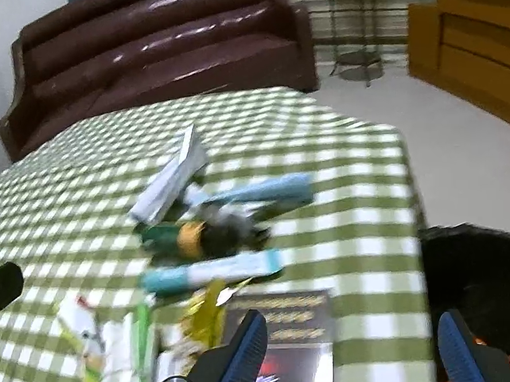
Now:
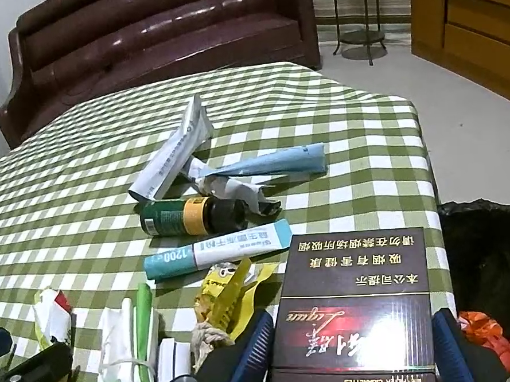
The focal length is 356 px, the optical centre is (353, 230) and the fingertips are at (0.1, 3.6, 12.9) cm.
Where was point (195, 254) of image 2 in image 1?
[190, 275]
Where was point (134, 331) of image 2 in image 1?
[134, 343]
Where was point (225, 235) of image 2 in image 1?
[218, 258]
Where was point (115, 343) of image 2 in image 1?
[117, 354]
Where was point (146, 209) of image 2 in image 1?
[144, 232]
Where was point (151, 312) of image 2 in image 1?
[150, 327]
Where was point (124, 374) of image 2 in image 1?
out of view
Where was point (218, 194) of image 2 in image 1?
[212, 220]
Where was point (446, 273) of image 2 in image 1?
[423, 295]
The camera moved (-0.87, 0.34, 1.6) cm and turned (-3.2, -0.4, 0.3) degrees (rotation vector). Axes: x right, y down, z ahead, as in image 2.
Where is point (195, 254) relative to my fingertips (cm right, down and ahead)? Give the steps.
Match in image 1: (190, 275)
Lens distortion: too large to triangulate
Depth: about 17.9 cm
Right of the camera: about -8.6 cm
Down from the camera: about 1.3 cm
Offset = (right, down, depth) - fingertips = (-8.6, 1.3, 17.9) - (0.1, 3.6, 12.9) = (-8.7, -2.3, 5.0) cm
Between the fingers? no
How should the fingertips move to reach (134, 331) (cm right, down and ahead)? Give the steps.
Match in image 1: (134, 343)
Lens distortion: too large to triangulate
Depth: about 13.2 cm
Right of the camera: about -9.8 cm
Down from the camera: about 4.5 cm
Offset = (right, down, depth) - fingertips = (-9.8, 4.5, 13.2) - (0.1, 3.6, 12.9) = (-9.9, 0.9, 0.3) cm
Between the fingers? no
